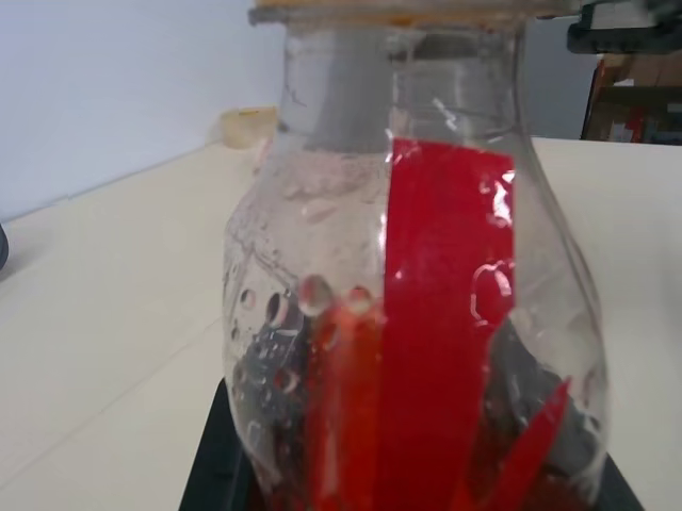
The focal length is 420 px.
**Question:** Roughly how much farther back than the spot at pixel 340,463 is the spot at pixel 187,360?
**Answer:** 23.6 cm.

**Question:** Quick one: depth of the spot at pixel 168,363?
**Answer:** 27.9 cm.

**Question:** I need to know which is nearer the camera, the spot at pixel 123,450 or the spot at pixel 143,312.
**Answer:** The spot at pixel 123,450.

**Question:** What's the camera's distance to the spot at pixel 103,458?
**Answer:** 22.2 cm.

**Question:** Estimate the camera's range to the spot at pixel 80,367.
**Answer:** 28.1 cm.

